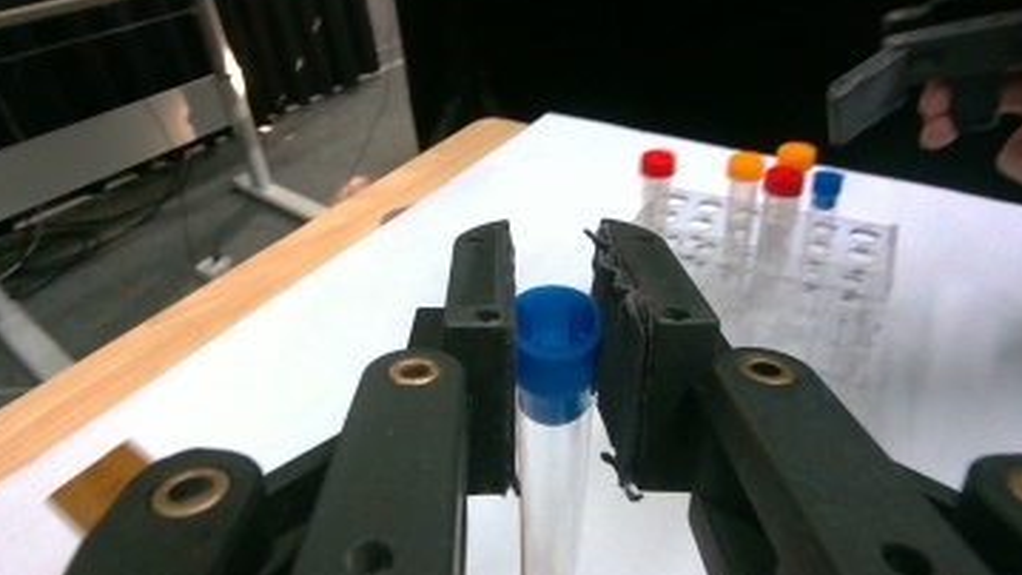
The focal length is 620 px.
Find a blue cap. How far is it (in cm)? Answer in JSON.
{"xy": [556, 308], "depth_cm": 9.2}
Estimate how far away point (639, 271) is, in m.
0.09
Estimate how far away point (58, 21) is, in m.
1.66
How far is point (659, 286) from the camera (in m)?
0.08
